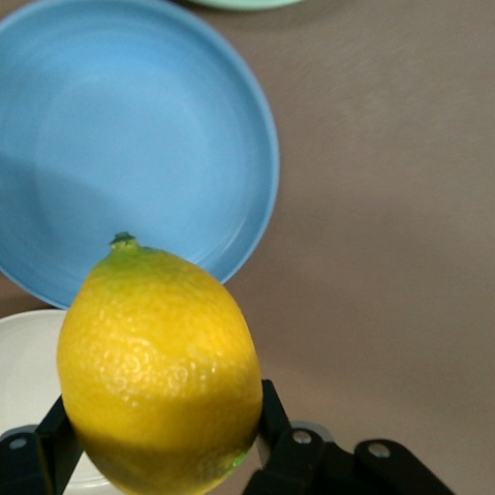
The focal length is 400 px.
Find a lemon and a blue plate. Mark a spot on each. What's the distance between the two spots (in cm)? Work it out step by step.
Lemon: at (159, 366), depth ≈ 10.8 cm
Blue plate: at (104, 117), depth ≈ 23.6 cm
Difference across the image ≈ 11.8 cm
Depth difference = 23.6 - 10.8 = 12.8 cm
Straight-line distance = sqrt(difference across the image^2 + depth difference^2) = sqrt(11.8^2 + 12.8^2) = 17.4 cm
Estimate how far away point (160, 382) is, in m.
0.107
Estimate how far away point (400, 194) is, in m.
0.267
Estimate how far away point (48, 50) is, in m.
0.218
